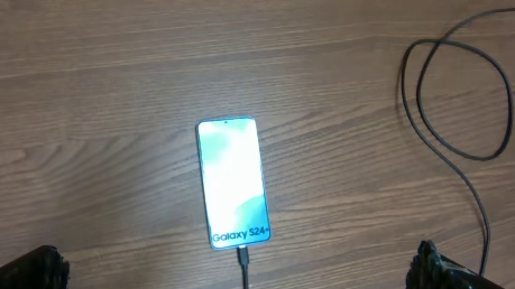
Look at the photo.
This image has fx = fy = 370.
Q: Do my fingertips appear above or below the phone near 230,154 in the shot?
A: below
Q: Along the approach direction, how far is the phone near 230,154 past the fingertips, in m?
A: 0.333 m
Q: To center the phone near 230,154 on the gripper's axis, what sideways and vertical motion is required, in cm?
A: left: 1.5 cm, then down: 14.7 cm
